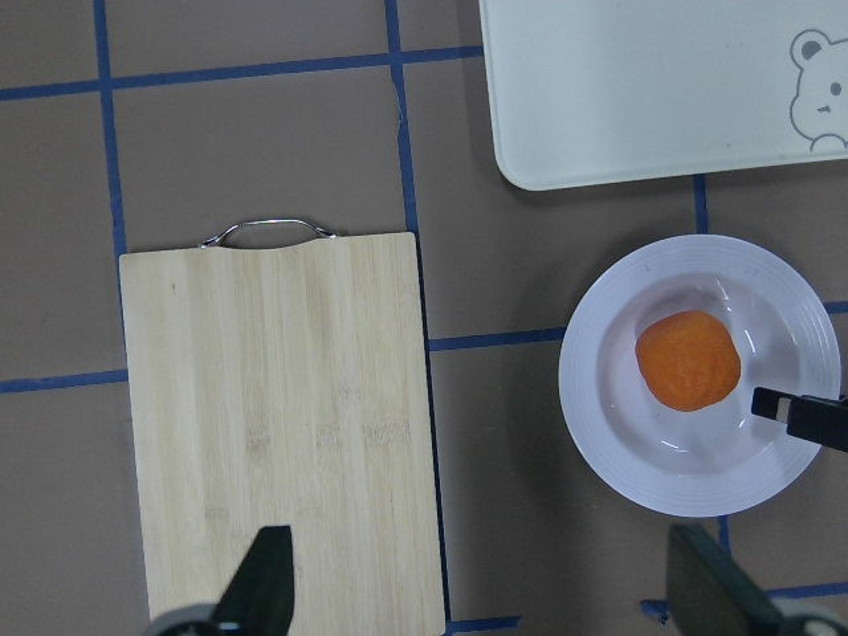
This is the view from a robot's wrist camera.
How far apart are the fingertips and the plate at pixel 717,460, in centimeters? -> 41.1 cm.
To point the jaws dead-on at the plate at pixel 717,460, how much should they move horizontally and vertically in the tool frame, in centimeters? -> Right by 22.1 cm / down by 9.5 cm.
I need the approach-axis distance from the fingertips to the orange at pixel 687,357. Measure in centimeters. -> 29.4 cm.
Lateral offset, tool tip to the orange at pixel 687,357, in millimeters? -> Right by 176 mm.
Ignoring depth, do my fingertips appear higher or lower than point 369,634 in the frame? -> Higher.
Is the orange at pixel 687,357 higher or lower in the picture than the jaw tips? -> Higher.
